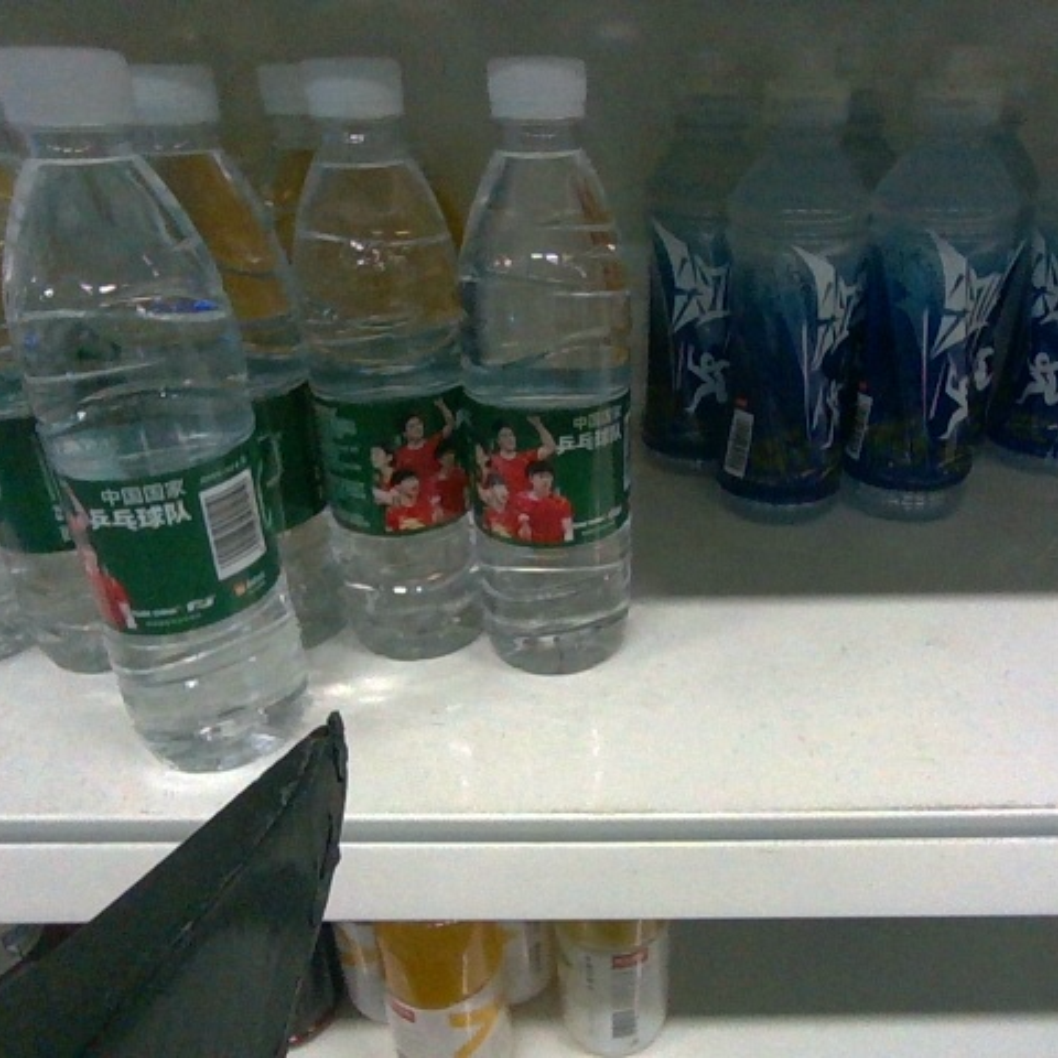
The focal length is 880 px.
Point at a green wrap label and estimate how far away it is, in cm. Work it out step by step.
Position in the image: (552, 483)
Edge pixels: (474, 475), (628, 470)
Apparent span = sqrt((628 - 474)^2 + (475 - 470)^2) = 154 px
Real span: about 5.7 cm
Distance = focal length * real span / apparent span = 880 * 5.7 / 154 = 32.6 cm
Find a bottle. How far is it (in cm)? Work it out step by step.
Position in the image: (126, 340)
Edge pixels: (42, 49), (246, 761)
Apparent span = sqrt((246 - 42)^2 + (761 - 49)^2) = 741 px
Real span: about 22.2 cm
Distance = focal length * real span / apparent span = 880 * 22.2 / 741 = 26.4 cm
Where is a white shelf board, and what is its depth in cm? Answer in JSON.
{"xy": [832, 721], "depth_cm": 33.9}
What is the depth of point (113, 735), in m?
0.330
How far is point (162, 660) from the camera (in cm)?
28.1
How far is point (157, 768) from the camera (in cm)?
31.5
